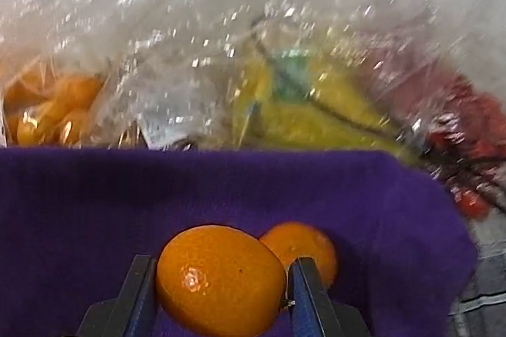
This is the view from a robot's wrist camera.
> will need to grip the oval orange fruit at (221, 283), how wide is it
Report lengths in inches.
about 1.4 in
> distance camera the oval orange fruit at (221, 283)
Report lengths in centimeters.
about 10.7 cm
